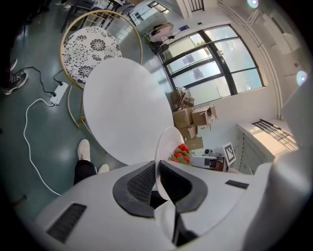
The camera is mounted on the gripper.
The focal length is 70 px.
Operator: Need to know the nearer one: the table at (125, 107) or point (188, 77). Answer in JSON.
Robot: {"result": "table at (125, 107)"}
Operator: Need to know the nearer one: point (159, 60) or point (187, 127). Answer in JSON.
Robot: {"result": "point (187, 127)"}
Operator: Need to know the nearer one: point (209, 106) or point (151, 97). Answer in JSON.
Robot: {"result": "point (151, 97)"}
Operator: Need to know the nearer one: point (199, 164) or point (136, 128). Answer in JSON.
Robot: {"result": "point (199, 164)"}
Operator: Compute the norm of the vector from the table at (125, 107) to point (151, 97). [metres] Answer in JSON.
Robot: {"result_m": 0.18}
